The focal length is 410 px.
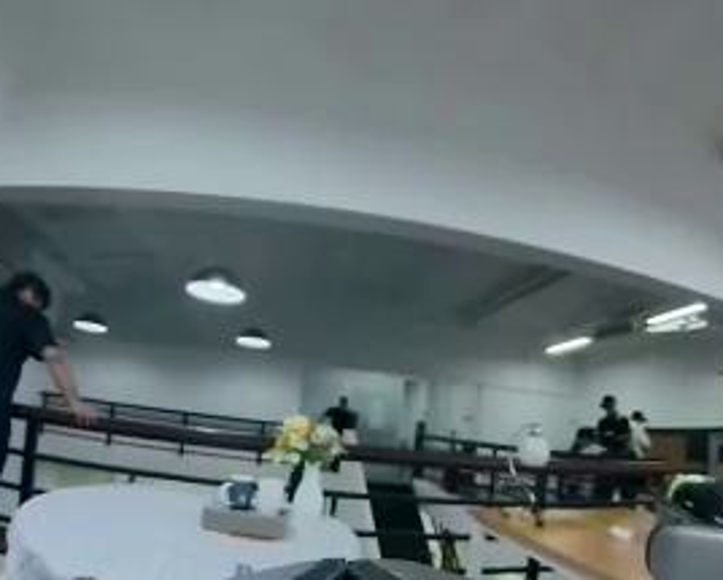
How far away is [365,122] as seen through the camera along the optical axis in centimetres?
221.4

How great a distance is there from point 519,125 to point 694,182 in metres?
1.51

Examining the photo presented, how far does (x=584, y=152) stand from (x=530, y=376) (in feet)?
15.17

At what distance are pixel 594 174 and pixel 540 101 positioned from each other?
1.843 ft

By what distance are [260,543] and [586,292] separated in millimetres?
5359

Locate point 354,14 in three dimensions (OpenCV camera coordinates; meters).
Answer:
(-0.022, -1.695, 2.343)

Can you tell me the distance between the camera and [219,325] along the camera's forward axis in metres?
5.78

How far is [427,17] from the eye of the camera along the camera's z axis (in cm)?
241.5

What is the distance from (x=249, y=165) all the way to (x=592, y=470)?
2429 millimetres

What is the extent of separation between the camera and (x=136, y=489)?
1199 millimetres

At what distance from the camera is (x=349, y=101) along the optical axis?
223.4cm

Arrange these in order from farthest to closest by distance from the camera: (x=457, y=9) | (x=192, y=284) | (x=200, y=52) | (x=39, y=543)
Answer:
(x=192, y=284)
(x=457, y=9)
(x=200, y=52)
(x=39, y=543)

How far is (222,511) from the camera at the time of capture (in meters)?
0.95

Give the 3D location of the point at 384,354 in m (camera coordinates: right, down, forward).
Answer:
(0.349, 0.959, 6.019)

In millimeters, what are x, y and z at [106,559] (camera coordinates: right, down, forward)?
(-538, 552, 643)

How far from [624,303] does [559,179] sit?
12.841 ft

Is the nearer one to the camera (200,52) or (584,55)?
(200,52)

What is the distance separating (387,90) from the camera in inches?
90.00

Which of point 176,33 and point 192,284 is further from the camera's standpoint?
point 192,284

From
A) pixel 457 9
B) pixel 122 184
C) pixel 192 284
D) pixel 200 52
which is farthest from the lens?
pixel 192 284

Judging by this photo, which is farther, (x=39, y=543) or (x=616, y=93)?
(x=616, y=93)

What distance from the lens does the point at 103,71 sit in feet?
6.84

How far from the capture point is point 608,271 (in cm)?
230.5
